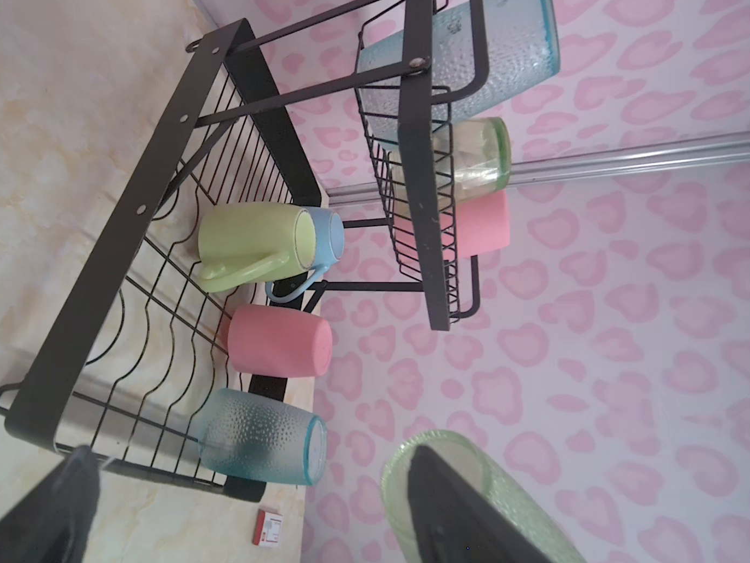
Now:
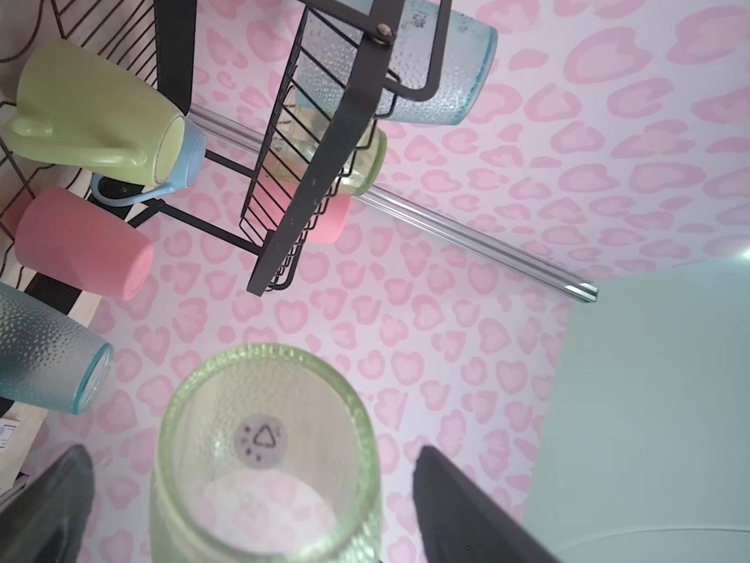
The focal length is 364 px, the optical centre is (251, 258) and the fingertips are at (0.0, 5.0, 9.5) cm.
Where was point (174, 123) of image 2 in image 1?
[300, 218]
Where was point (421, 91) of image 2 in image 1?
[471, 85]
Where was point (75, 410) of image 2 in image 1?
[308, 480]
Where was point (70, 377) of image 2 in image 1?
[297, 452]
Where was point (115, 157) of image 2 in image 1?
[267, 263]
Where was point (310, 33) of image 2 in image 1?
[366, 100]
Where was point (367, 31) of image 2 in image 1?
[402, 73]
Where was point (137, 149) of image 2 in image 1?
[279, 251]
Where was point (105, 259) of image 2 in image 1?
[292, 347]
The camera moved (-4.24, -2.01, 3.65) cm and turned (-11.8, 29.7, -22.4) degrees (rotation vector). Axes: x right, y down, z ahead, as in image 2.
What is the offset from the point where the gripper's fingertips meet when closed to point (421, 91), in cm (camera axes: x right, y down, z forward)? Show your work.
Same point in image 1: (471, 85)
Lens distortion: small
Corrected for the turn = (471, 85) rotated by (11.8, -29.7, 22.4) degrees = (328, 85)
Parallax in x = 328 - 421 = -93 px
Pixels from centre = 328 - 251 = 77 px
Depth = (focal length · move right - pixels from centre · move ahead) / parallax = (364 · (-4.24) - 77 · 3.65) / (-93) = (-1543.36 - 281.05) / (-93) = -1824.41 / (-93) = 19.6 cm
Right of the camera ≈ 9.2 cm
Down from the camera ≈ -8.4 cm
From the fingertips = (right, down, depth) - fingertips = (9.2, -8.4, 19.6) - (0.0, 5.0, 9.5) = (9.2, -13.4, 10.1) cm
Would the fingertips close on that exact spot? no
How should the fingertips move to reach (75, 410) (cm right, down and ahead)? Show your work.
Same point in image 1: (308, 480)
Lens distortion: small, but non-square pixels can throw off triangulation
Depth by eye ≈ 29.2 cm
Right of the camera ≈ -14.1 cm
Down from the camera ≈ 11.4 cm
From the fingertips = (right, down, depth) - fingertips = (-14.1, 11.4, 29.2) - (0.0, 5.0, 9.5) = (-14.1, 6.4, 19.7) cm
Would the fingertips close on that exact spot? no
